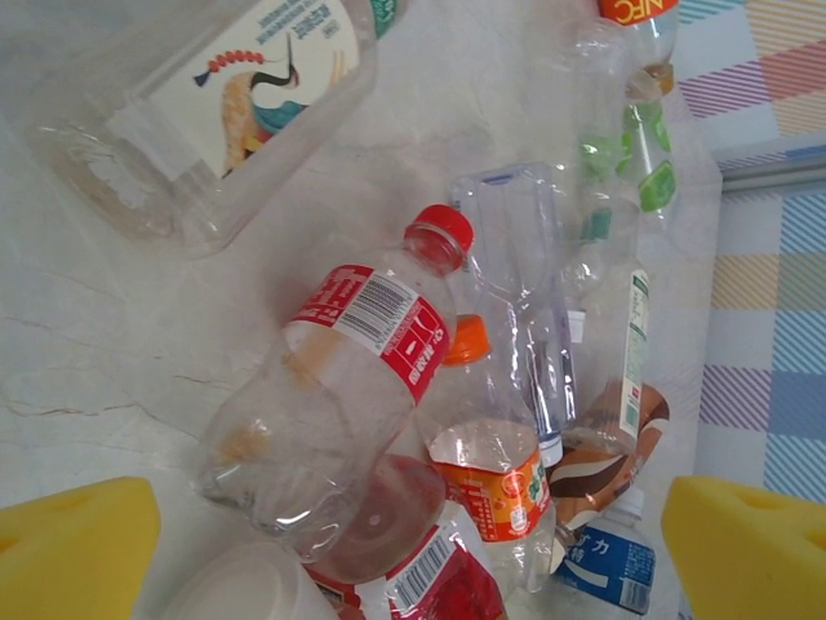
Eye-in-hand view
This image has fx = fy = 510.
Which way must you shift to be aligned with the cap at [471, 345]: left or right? Right
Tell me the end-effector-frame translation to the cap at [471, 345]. Right 32 millimetres / down 53 millimetres / forward 150 millimetres
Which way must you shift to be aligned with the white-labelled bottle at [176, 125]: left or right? Left
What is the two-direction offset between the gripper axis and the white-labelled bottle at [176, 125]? Left 58 millimetres / up 59 millimetres
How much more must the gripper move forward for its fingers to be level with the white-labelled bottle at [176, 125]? ~66 millimetres
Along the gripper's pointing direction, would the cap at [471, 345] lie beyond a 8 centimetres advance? Yes
